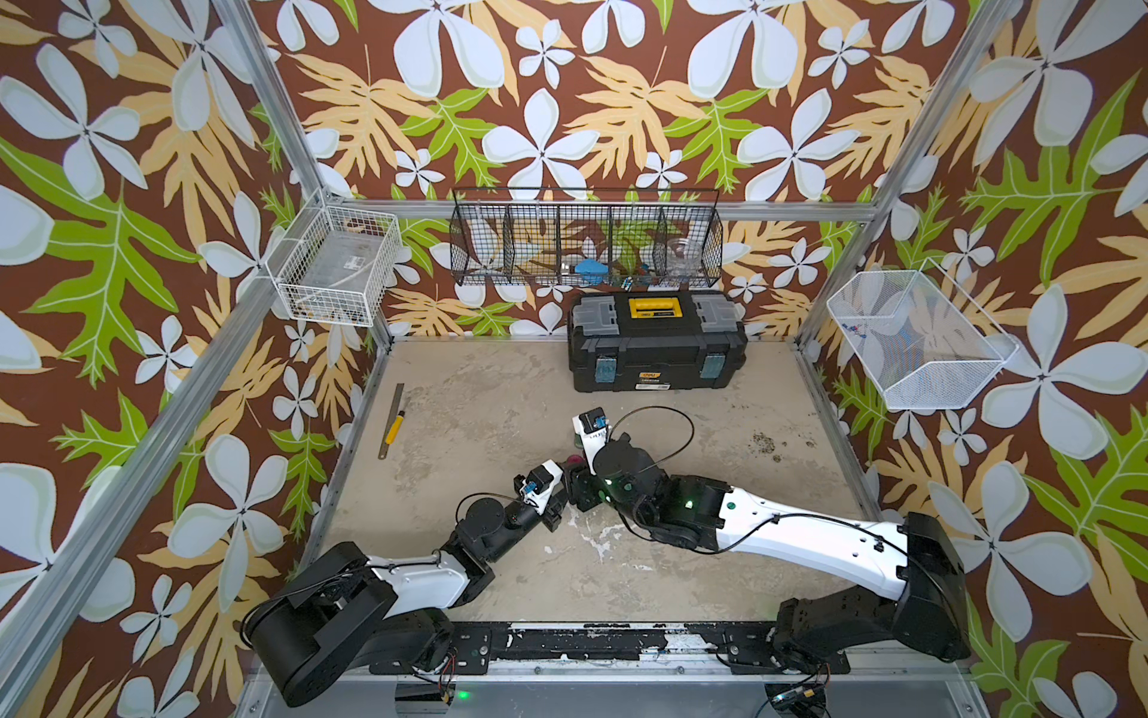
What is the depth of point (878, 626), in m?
0.49
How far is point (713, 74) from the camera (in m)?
0.77
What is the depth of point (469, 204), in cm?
92.4
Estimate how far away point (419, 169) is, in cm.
90.2
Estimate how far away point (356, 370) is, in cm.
112.3
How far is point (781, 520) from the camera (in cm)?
48.6
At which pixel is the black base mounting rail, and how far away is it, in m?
(748, 648), 0.761 m
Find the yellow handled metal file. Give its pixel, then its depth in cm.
(397, 417), 105.6 cm
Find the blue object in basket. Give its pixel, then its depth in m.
(594, 271), 0.959 m
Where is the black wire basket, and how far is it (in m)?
(561, 237), 0.988 m
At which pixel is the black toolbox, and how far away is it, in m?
(617, 340), 0.986 m
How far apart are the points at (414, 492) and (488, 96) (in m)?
0.80
